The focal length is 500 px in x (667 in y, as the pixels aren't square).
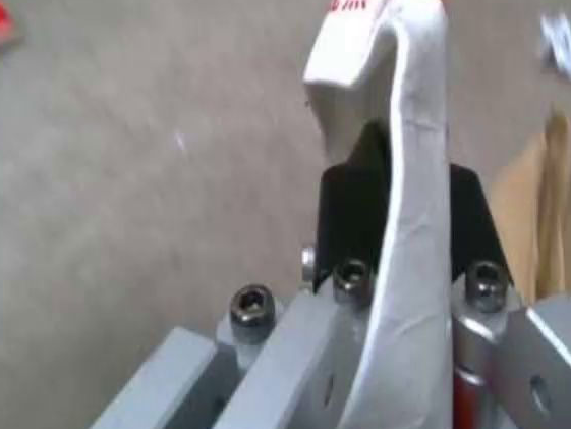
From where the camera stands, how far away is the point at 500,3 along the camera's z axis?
705 mm

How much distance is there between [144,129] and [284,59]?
0.187 meters

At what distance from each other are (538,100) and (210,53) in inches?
16.67

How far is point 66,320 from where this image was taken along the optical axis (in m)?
0.444

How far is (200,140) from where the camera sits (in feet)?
1.837

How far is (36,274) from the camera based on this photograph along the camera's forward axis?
18.52 inches

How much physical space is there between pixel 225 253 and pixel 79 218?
146 mm

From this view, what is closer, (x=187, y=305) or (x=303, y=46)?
(x=187, y=305)

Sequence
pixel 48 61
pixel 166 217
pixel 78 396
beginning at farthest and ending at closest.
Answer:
pixel 48 61 → pixel 166 217 → pixel 78 396

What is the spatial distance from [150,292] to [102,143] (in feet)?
0.573

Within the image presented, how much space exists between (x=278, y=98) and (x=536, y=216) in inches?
12.10

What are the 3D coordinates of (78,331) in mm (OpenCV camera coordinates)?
(-168, 71, 437)

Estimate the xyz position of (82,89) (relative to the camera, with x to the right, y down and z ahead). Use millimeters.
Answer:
(-238, -113, 613)

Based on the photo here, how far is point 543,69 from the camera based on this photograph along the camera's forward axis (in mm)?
617

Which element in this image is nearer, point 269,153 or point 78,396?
point 78,396

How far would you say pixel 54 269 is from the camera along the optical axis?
47.3 centimetres

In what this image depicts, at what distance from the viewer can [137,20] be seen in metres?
0.688

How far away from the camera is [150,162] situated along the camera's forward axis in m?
0.543

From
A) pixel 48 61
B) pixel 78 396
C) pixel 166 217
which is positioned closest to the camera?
pixel 78 396

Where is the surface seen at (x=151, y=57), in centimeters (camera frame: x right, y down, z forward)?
(-16.9, -15.1, 64.3)

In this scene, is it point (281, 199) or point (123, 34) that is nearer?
point (281, 199)

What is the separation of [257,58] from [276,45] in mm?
35

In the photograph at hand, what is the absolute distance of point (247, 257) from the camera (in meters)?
0.473
